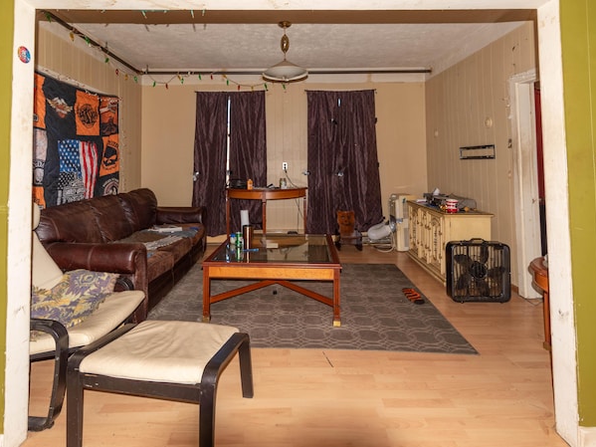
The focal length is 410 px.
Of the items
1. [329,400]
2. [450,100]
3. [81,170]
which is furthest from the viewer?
[450,100]

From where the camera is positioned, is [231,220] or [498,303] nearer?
[498,303]

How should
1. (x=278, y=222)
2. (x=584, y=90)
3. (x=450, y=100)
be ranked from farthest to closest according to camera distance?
(x=278, y=222) → (x=450, y=100) → (x=584, y=90)

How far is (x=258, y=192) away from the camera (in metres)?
5.32

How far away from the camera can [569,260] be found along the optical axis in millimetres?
1660

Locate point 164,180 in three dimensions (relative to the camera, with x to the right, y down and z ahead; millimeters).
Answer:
(-2102, -674, 6364)

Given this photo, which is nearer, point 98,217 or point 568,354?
point 568,354

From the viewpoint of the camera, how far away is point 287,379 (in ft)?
7.19

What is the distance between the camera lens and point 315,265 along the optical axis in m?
2.86

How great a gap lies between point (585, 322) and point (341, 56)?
477 cm

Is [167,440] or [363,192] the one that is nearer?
[167,440]

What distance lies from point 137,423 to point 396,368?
4.53 feet

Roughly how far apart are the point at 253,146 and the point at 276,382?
4.59m

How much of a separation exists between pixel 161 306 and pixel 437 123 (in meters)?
4.52

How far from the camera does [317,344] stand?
8.69ft

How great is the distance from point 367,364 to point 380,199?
168 inches

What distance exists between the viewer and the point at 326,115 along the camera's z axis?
6.22m

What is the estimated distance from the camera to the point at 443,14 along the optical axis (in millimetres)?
4047

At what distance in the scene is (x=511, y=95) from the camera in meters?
3.89

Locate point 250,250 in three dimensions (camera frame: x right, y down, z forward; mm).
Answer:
(-406, 228, 3440)

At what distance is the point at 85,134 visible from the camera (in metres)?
4.45

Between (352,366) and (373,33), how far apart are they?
3853mm

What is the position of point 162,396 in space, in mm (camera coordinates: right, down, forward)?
(-497, 635, 1482)
